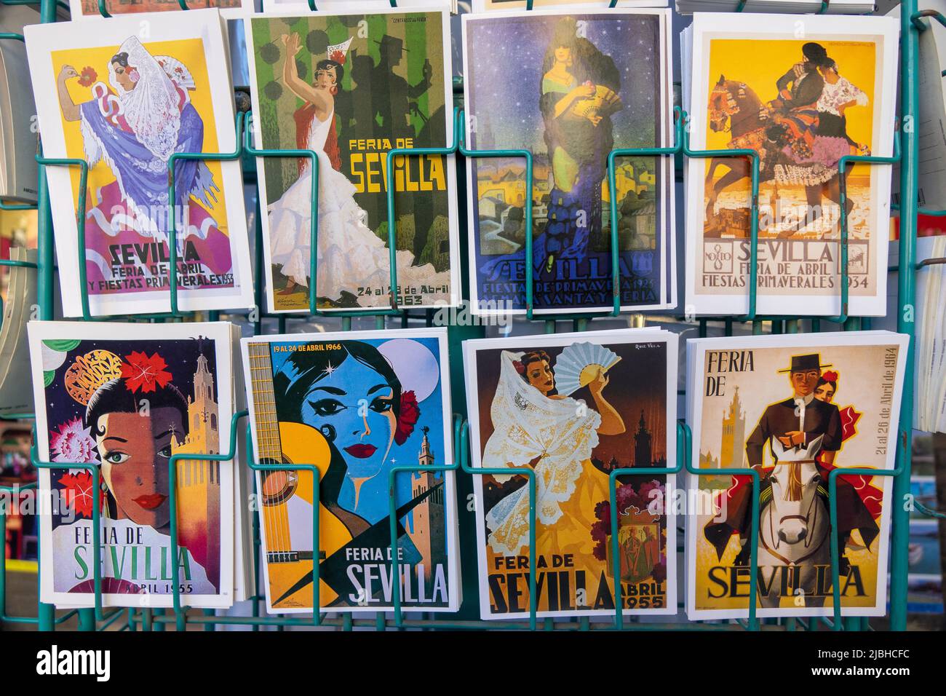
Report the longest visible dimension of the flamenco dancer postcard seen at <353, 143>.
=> 14.6 cm
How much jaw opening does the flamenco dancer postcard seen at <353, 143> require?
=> 9.8 cm
